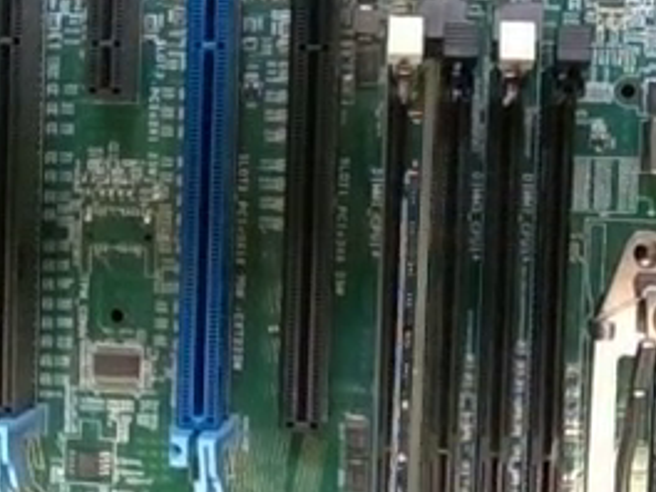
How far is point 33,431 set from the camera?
206 millimetres

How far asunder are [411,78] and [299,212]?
3.5cm

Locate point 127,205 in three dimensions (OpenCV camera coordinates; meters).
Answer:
(-0.042, -0.009, 0.203)

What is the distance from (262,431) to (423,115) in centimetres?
7.3

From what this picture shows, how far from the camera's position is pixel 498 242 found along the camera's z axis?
0.196 m

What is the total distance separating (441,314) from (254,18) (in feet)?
0.234

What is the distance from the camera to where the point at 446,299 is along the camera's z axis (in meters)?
0.198

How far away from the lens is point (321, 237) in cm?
19.7

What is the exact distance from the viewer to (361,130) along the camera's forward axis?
0.199 m

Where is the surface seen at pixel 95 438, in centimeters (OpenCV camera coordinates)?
(-4.9, 4.0, 20.7)

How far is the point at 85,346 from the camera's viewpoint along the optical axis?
0.206m

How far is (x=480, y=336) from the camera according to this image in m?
0.198

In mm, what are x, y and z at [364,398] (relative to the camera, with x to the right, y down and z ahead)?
(7, 31, 203)

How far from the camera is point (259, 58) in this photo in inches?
7.84

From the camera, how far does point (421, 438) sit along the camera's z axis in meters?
0.199

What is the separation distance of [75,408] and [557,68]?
0.393 feet

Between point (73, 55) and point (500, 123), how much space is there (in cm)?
8.9
